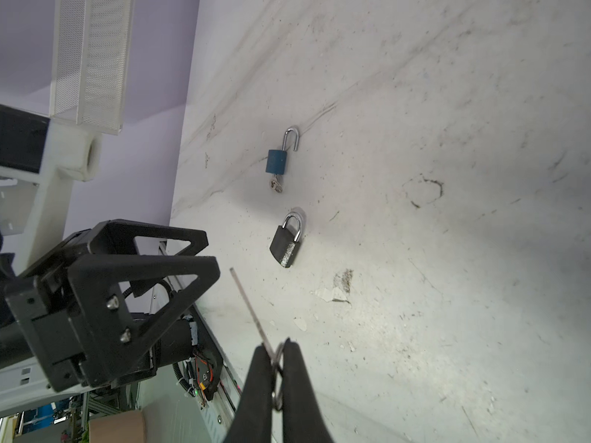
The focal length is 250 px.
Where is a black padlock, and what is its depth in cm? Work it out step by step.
Location: (284, 243)
Opposite edges: (278, 262), (298, 213)
Size in the image = √((298 - 278)² + (262 - 213)²) = 53 px
Physical size ≈ 5.1 cm
Distance from the camera = focal length × physical size / size in the image = 250 × 5.1 / 53 = 24.1 cm
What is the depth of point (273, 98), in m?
0.30
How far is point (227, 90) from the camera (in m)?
0.40
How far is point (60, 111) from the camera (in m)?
0.47
